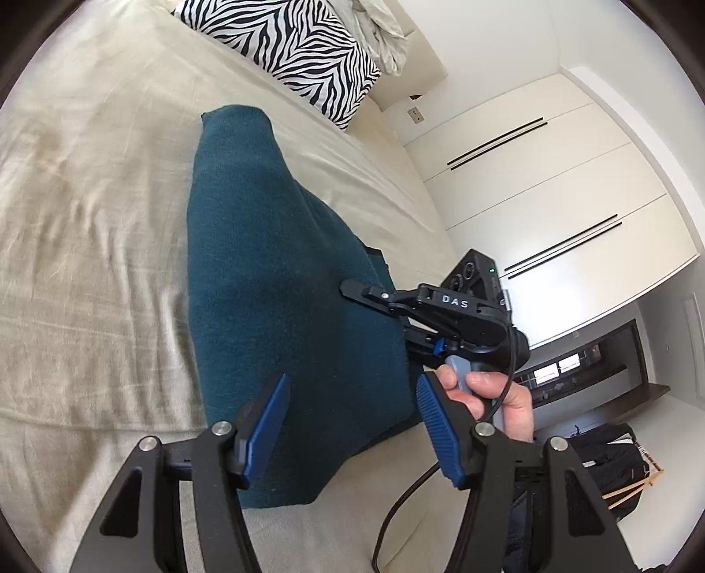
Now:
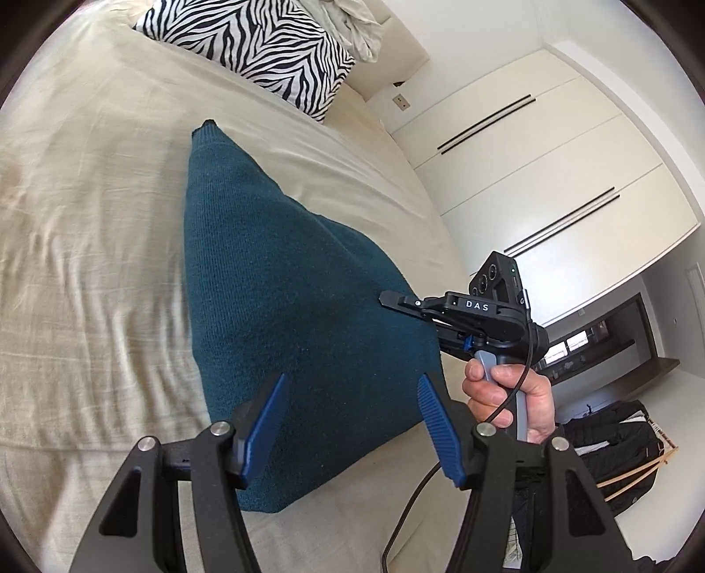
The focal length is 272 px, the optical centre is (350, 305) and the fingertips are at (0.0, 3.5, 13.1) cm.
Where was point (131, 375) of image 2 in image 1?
[177, 356]
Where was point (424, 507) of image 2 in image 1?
[419, 512]
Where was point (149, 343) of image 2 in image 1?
[186, 325]
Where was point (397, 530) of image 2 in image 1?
[380, 539]
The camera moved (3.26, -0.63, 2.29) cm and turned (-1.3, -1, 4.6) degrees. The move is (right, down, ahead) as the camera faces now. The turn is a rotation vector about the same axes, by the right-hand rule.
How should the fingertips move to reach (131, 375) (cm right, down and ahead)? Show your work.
In image 1: (177, 356)
Lens distortion: too large to triangulate
Estimated depth ≈ 12.3 cm
Right of the camera ≈ -13.6 cm
Down from the camera ≈ 4.3 cm
Offset = (right, down, depth) - fingertips = (-13.6, 4.3, 12.3) - (0.0, 3.5, 13.1) = (-13.6, 0.8, -0.8) cm
Between the fingers? no
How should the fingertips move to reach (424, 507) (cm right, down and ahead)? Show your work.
In image 1: (419, 512)
Lens distortion: too large to triangulate
Estimated depth ≈ 25.9 cm
Right of the camera ≈ 9.1 cm
Down from the camera ≈ 25.0 cm
Offset = (right, down, depth) - fingertips = (9.1, 25.0, 25.9) - (0.0, 3.5, 13.1) = (9.1, 21.5, 12.8) cm
Between the fingers? no
